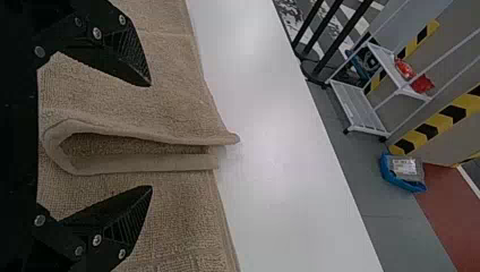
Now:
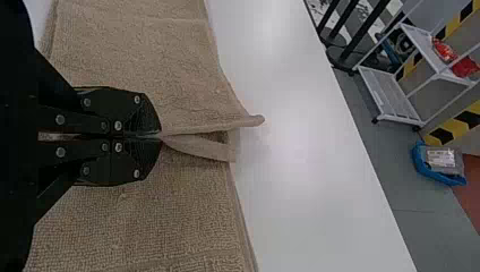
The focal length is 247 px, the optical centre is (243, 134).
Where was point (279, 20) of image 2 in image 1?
[257, 36]
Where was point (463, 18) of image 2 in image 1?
[419, 41]
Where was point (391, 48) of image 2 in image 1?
[359, 64]
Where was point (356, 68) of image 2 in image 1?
[328, 82]
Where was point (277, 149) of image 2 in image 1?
[257, 153]
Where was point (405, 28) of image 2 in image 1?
[371, 47]
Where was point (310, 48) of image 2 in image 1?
[286, 62]
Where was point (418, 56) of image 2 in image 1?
[383, 72]
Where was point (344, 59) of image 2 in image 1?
[317, 73]
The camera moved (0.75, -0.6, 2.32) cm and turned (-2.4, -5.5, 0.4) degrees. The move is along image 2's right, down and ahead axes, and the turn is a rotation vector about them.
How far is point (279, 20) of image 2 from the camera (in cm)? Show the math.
Match in image 1: (257, 36)
Lens distortion: small
Without the rotation = (257, 36) rotated by (2.4, 5.5, -0.4) degrees = (281, 23)
Disparity in y = 23 - 20 = 3 px, too small to triangulate
Estimated depth ≈ 44.1 cm
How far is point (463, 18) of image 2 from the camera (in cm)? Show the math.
Match in image 1: (419, 41)
Lens distortion: small
Without the rotation = (419, 41) rotated by (2.4, 5.5, -0.4) degrees = (460, 20)
Disparity in x = 460 - 463 = -3 px, too small to triangulate
Estimated depth ≈ 169.1 cm
